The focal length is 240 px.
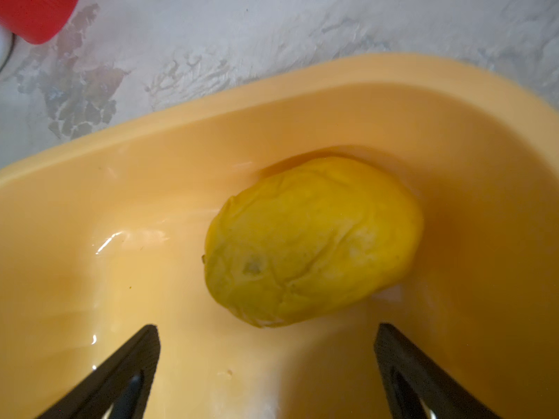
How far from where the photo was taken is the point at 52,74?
228 mm

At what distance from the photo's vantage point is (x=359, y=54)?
0.141 m

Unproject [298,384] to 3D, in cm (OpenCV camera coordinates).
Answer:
(1.0, 8.6, 12.5)

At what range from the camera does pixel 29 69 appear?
24.2cm

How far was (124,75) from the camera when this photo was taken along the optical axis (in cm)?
19.8

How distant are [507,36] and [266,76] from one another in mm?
126

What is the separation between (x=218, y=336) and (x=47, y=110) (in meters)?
0.269

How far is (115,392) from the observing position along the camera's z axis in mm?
68

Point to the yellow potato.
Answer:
(313, 240)

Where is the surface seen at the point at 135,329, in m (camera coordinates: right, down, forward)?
(-0.100, 0.077, 0.157)

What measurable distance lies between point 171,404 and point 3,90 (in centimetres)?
36.5

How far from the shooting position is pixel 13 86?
24.8 centimetres

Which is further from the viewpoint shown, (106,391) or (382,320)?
(382,320)

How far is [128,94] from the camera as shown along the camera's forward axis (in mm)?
193

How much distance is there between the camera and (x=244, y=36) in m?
0.168

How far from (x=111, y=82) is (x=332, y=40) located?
19.0 cm

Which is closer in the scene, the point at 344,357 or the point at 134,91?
the point at 344,357

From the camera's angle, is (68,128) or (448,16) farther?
(68,128)
